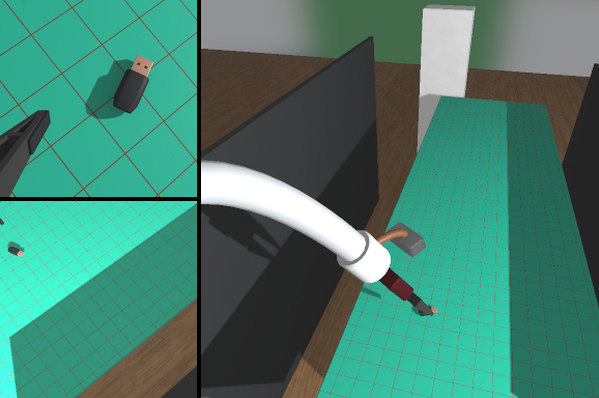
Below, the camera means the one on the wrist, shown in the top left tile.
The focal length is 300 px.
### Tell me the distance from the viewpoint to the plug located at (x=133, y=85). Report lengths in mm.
about 191 mm

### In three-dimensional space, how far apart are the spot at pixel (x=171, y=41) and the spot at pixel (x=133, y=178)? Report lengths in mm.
about 98 mm

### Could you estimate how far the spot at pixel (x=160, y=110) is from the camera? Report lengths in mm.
about 199 mm

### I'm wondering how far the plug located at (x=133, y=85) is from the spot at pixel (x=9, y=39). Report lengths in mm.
about 88 mm

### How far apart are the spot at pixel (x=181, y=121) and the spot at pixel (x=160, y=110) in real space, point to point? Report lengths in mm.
about 16 mm

